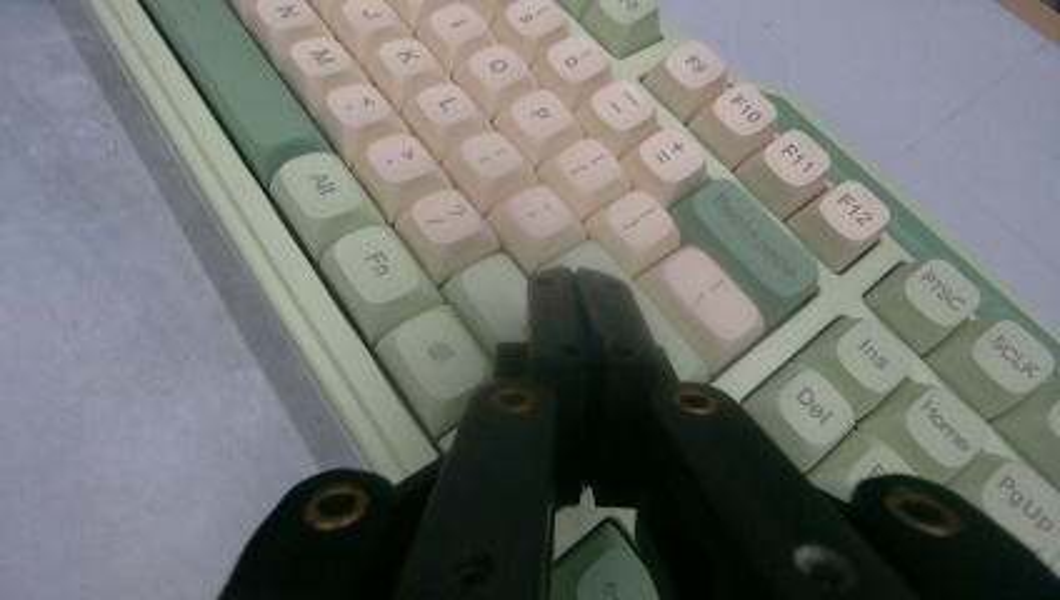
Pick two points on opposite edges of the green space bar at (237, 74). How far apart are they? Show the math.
Physical span ≈ 1.7 cm
Opposite edges: (205, 96), (263, 57)
Span in pixels = √((263 - 205)² + (96 - 57)²) = 70 px
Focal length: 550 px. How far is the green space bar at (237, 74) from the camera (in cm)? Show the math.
Distance = focal length × physical span / span in pixels = 550 × 1.7 / 70 = 13.4 cm
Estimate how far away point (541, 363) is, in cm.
7.8
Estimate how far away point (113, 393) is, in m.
0.118
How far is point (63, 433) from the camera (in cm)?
11.2
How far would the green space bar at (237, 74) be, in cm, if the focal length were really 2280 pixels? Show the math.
Distance = focal length × physical span / span in pixels = 2280 × 1.7 / 70 = 55.4 cm
